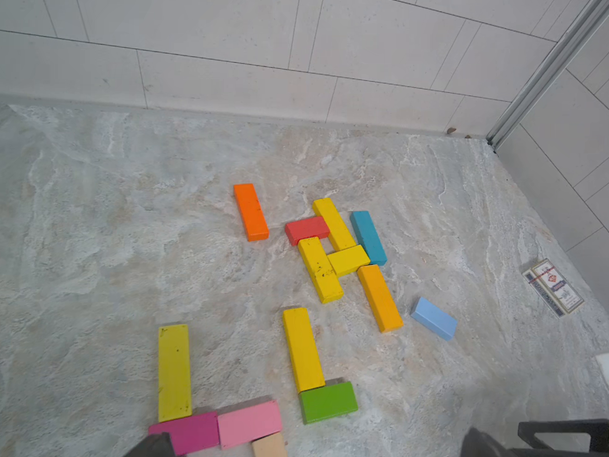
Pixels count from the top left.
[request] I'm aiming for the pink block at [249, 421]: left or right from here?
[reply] left
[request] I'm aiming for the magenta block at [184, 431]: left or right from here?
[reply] left
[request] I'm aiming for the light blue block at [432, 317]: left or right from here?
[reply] right
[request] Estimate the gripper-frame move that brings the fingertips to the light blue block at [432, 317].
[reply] 155 mm to the right, 162 mm down, 287 mm forward
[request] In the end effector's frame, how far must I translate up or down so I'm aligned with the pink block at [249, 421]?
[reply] 179 mm down
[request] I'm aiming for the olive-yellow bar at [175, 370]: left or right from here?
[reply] left
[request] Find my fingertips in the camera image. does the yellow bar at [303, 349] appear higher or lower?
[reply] higher
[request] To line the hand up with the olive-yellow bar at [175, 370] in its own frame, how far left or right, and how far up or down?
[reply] 145 mm to the left, 140 mm down
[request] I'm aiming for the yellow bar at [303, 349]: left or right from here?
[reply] left
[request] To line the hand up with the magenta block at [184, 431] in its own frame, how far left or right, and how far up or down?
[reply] 125 mm to the left, 169 mm down
